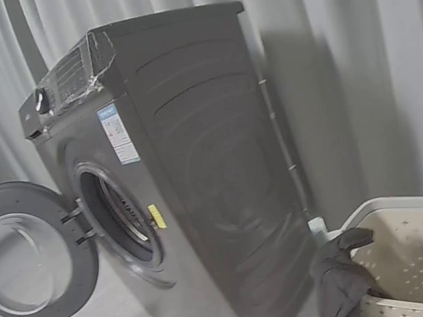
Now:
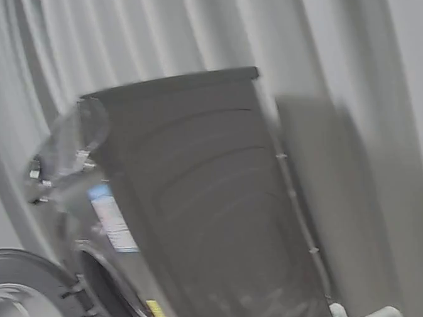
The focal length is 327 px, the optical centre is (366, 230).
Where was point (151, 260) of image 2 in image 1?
[153, 170]
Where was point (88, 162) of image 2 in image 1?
[96, 86]
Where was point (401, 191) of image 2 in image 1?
[372, 115]
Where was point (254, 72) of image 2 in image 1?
[239, 6]
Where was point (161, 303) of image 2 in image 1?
[160, 208]
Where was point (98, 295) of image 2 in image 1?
[96, 217]
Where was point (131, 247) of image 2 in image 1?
[135, 158]
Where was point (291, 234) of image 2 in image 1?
[272, 151]
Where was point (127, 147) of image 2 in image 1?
[131, 72]
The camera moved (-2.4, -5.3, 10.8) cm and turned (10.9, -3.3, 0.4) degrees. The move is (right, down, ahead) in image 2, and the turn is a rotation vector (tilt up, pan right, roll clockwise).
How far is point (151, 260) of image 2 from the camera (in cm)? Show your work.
Match in image 1: (153, 170)
Lens distortion: too large to triangulate
Depth ~ 44.9 cm
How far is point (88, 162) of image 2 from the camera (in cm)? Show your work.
Match in image 1: (96, 86)
Lens distortion: too large to triangulate
Depth ~ 37.3 cm
